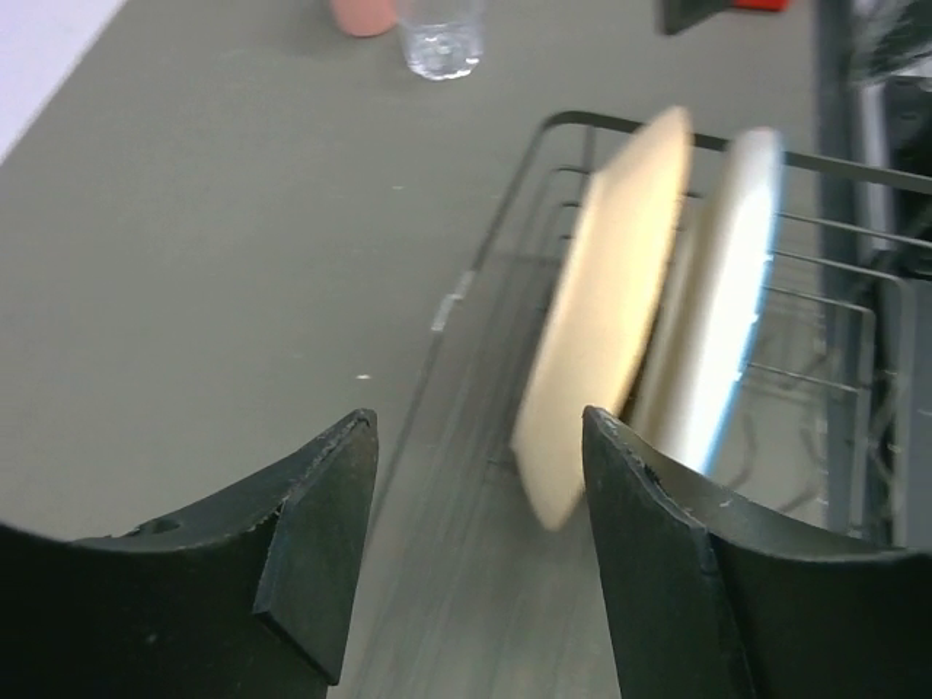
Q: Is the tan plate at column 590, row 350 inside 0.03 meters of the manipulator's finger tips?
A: No.
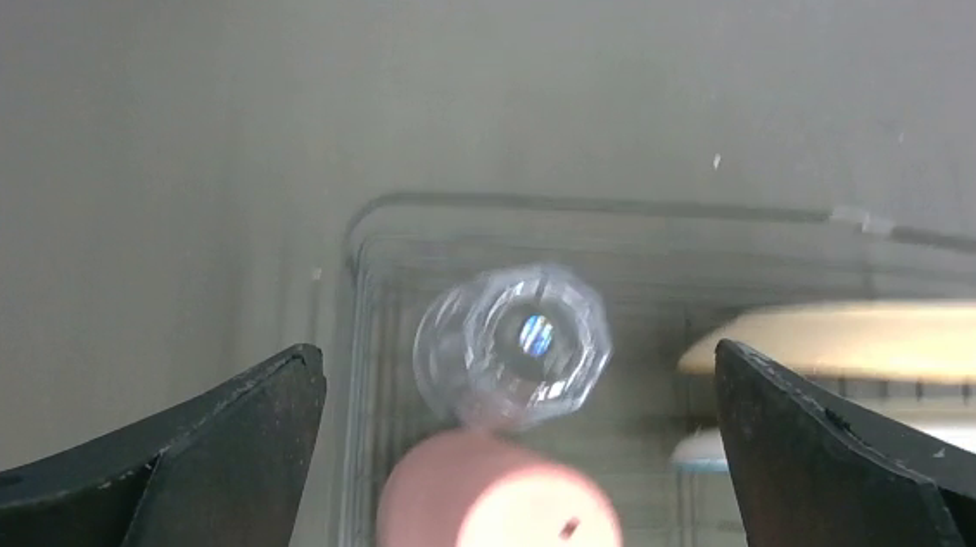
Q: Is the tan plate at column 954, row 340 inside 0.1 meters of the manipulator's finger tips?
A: No.
